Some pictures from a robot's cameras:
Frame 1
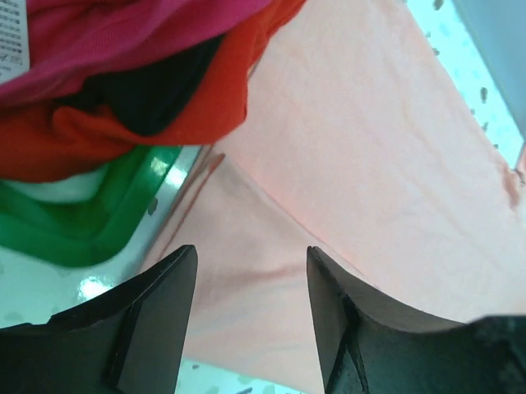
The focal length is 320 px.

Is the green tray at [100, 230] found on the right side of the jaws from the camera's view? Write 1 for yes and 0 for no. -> 0
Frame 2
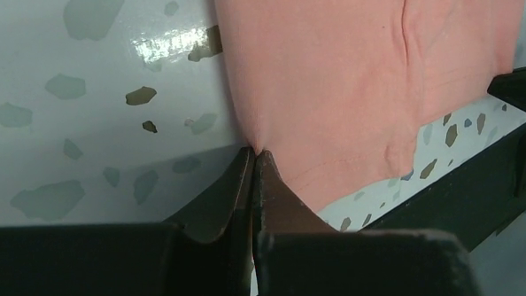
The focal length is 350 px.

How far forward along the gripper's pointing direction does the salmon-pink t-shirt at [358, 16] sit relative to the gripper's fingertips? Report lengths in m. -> 0.05 m.
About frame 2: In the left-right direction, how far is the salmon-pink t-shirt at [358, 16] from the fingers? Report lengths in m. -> Right by 0.05 m.
